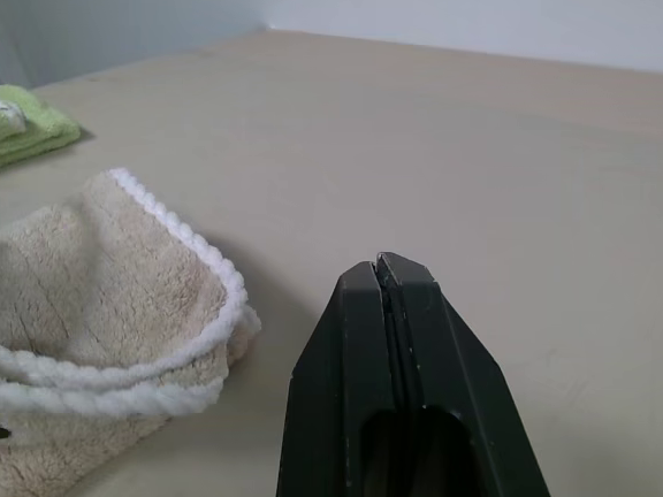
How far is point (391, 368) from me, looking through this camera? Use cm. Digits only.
6.4
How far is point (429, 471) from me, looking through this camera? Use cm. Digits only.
6.1
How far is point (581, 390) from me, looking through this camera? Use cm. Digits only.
17.7
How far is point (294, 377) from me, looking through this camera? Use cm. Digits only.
6.4
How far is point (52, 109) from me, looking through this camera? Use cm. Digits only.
47.4
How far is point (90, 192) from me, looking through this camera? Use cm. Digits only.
21.5
